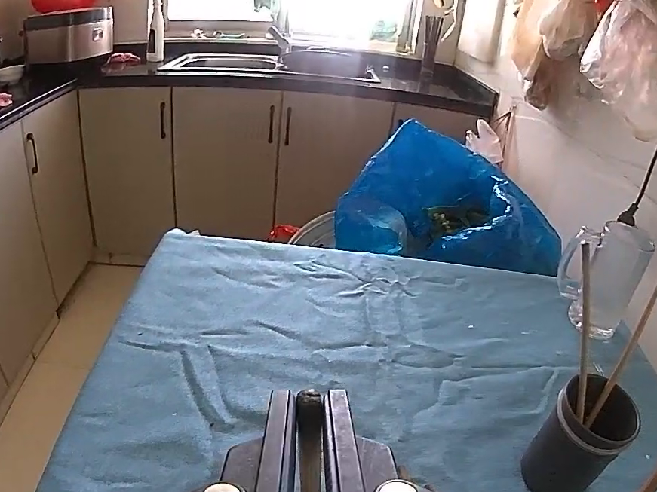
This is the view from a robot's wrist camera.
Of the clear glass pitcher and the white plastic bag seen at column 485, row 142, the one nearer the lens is the clear glass pitcher.
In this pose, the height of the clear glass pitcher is 14.6 centimetres.
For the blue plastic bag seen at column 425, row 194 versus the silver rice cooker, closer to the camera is the blue plastic bag.
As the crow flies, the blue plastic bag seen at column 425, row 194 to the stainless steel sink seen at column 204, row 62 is 112.2 centimetres.
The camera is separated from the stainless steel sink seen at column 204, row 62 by 156.8 centimetres.
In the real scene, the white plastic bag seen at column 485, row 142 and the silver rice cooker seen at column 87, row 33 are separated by 132.3 centimetres, point to point.
